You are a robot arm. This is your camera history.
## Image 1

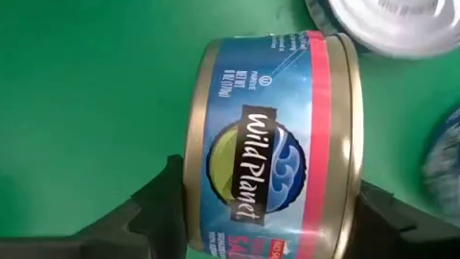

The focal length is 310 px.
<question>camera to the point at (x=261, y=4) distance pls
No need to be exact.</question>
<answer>about 17cm</answer>
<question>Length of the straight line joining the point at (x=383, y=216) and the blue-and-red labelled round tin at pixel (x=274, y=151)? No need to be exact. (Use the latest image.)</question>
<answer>about 3cm</answer>
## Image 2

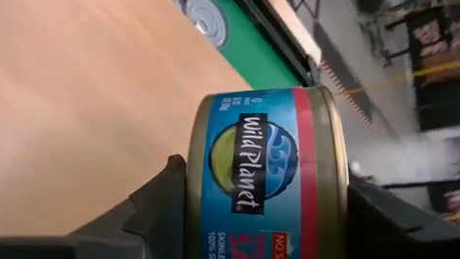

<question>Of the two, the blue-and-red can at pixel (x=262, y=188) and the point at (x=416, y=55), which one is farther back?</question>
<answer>the point at (x=416, y=55)</answer>
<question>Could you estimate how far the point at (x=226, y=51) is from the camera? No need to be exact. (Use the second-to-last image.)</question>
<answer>about 9cm</answer>
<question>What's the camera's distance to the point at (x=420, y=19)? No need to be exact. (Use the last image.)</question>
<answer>about 456cm</answer>
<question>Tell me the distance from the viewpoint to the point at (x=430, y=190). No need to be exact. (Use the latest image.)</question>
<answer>about 341cm</answer>
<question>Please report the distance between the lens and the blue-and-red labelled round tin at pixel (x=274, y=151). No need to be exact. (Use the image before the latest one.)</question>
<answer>about 8cm</answer>
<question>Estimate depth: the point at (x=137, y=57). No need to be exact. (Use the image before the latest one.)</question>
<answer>about 17cm</answer>
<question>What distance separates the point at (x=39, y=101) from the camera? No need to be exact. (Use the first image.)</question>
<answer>about 18cm</answer>
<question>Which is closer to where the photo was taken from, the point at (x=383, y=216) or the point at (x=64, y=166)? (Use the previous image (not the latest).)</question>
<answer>the point at (x=383, y=216)</answer>
